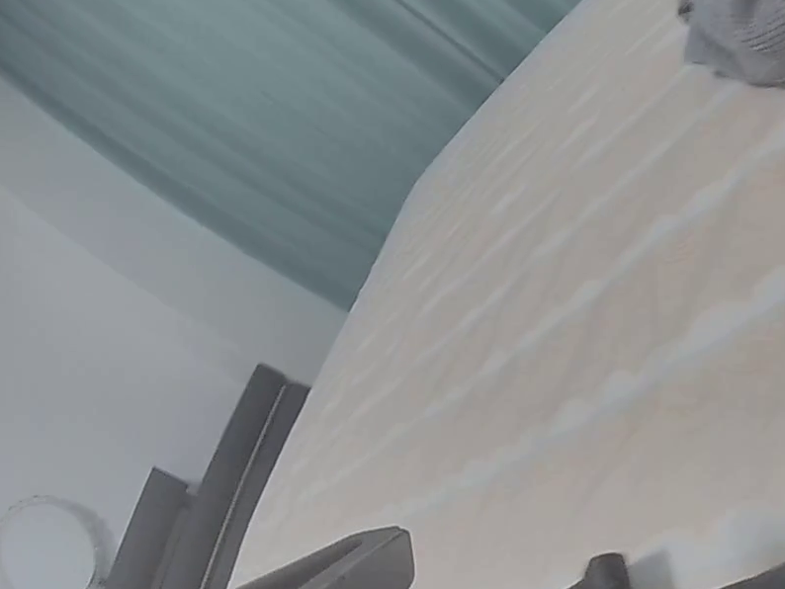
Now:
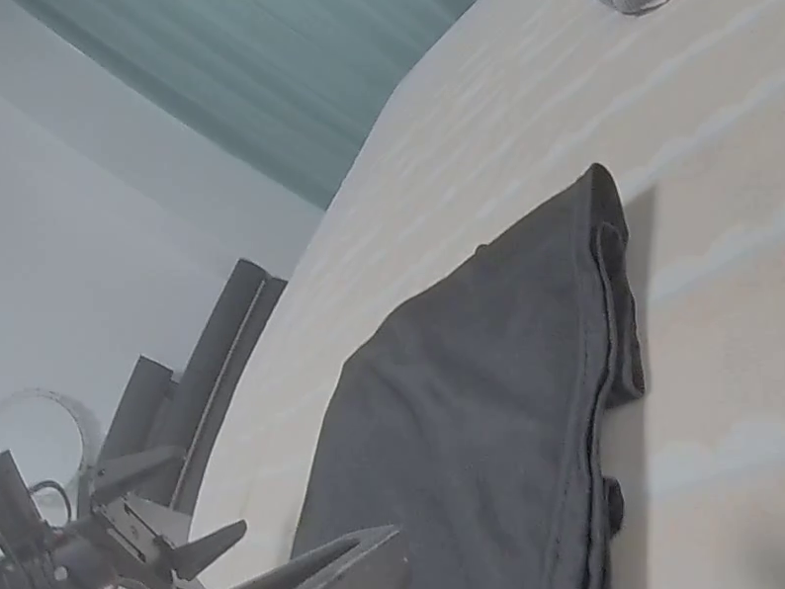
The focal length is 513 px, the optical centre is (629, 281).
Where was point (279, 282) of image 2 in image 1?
[301, 386]
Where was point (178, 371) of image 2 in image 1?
[194, 482]
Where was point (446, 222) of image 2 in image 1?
[497, 418]
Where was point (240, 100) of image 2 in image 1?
[255, 199]
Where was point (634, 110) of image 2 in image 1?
out of view
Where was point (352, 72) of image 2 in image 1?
[370, 169]
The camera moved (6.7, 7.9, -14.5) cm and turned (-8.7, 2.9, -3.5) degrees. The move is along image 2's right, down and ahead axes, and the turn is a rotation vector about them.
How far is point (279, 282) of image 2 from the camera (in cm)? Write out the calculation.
Match in image 1: (301, 386)
Lens distortion: too large to triangulate
Depth ≈ 226.1 cm
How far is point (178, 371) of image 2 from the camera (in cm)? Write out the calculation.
Match in image 1: (194, 482)
Lens distortion: too large to triangulate
Depth ≈ 185.7 cm
